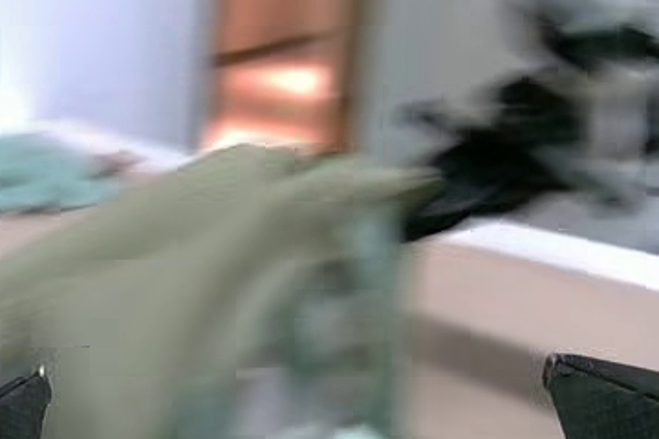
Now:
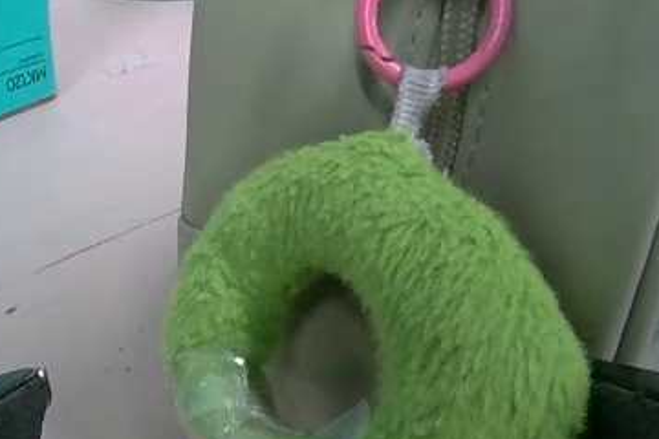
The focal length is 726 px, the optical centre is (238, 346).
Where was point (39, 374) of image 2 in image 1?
on the gripper
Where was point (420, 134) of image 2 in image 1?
out of view
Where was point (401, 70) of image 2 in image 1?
out of view
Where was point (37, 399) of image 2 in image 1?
on the gripper
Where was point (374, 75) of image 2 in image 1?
out of view
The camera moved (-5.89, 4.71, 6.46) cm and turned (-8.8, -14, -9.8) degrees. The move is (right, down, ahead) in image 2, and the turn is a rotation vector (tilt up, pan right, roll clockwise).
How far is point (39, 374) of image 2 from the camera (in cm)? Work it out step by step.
In image 1: it moves with the camera, so can't triangulate
Depth ≈ 10.1 cm
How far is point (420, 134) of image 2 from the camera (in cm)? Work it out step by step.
In image 1: out of view, so can't triangulate
Depth ≈ 11.4 cm
